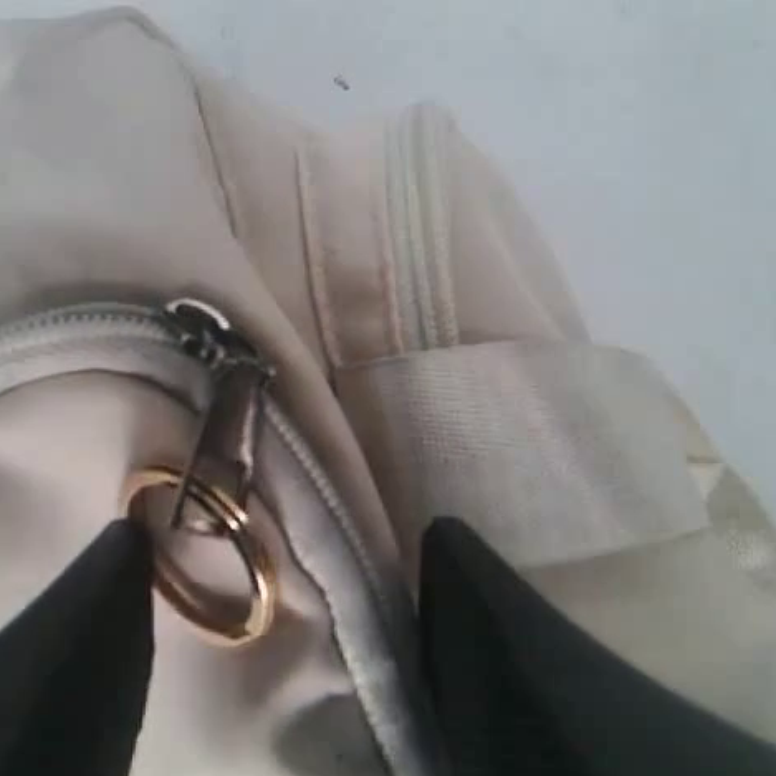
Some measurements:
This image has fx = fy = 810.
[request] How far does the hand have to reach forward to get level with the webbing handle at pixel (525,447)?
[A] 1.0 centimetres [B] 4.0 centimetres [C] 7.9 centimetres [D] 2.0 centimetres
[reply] D
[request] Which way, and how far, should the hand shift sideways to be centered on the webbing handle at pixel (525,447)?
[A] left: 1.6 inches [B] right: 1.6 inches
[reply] B
